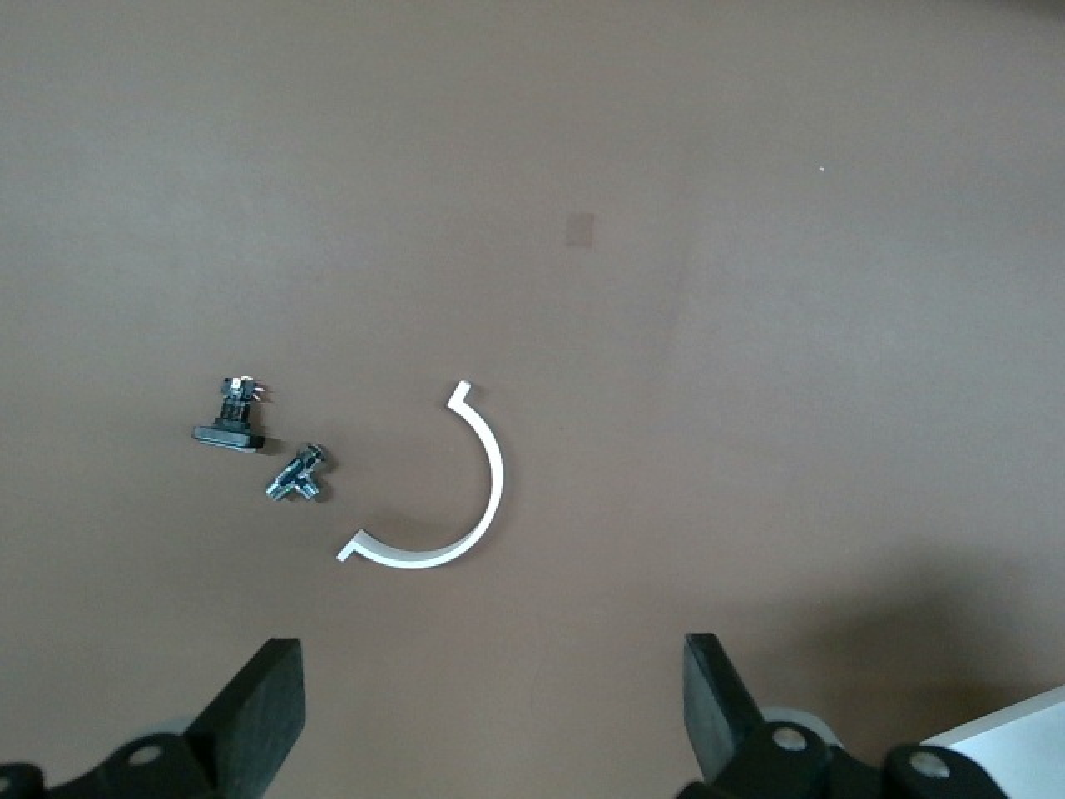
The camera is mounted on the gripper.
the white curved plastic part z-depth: 57.9 cm.
